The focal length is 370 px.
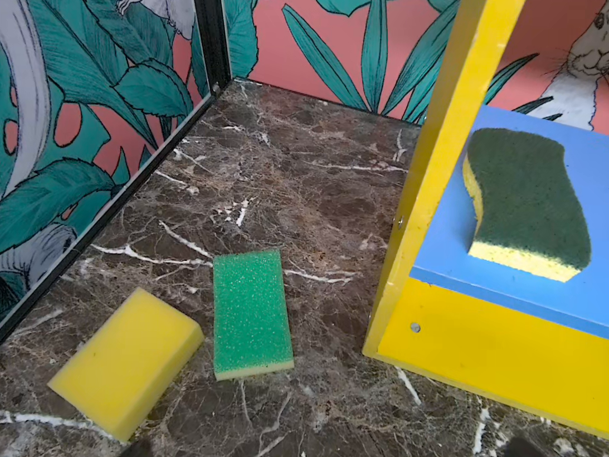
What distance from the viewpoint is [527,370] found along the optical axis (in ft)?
1.094

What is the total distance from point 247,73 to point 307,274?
40.5cm

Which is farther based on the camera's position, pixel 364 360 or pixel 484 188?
pixel 364 360

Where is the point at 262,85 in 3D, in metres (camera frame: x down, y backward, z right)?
(-0.215, -0.622, -0.067)

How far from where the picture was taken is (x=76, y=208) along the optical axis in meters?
0.473

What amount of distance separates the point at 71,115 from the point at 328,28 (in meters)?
0.358

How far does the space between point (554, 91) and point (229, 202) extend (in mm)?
464

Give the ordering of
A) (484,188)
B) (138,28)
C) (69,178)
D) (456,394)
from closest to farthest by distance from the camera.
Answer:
1. (484,188)
2. (456,394)
3. (69,178)
4. (138,28)

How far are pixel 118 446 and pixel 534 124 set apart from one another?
1.442 feet

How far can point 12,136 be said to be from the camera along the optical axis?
374 millimetres

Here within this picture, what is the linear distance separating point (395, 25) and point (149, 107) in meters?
0.362

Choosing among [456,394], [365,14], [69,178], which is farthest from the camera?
[365,14]

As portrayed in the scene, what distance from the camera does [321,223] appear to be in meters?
0.449

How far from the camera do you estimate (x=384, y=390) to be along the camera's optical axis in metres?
0.331

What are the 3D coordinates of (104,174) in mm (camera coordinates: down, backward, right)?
(-63, -501, -255)

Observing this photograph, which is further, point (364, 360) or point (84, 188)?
point (84, 188)

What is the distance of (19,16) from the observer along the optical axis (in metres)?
0.354

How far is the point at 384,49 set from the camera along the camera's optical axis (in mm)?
555

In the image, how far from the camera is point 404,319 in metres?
0.362

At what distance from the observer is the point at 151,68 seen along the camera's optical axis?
53.5 cm

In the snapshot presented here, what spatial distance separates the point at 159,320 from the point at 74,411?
0.306 feet

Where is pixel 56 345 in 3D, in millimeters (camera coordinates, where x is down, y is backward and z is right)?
(101, -352, -225)

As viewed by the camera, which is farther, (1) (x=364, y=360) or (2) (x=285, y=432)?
(1) (x=364, y=360)
